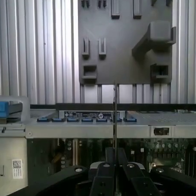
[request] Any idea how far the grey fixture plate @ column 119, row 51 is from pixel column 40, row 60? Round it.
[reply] ~7 inches
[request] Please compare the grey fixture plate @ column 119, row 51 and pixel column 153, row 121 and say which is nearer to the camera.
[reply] pixel column 153, row 121
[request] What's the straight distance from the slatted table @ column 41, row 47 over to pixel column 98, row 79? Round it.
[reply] ~6 inches
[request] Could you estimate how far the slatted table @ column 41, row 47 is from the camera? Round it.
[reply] ~15 inches
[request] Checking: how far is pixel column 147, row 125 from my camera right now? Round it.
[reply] ~8 inches
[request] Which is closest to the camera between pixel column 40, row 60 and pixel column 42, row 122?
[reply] pixel column 42, row 122
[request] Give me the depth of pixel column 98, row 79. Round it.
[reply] ~15 inches
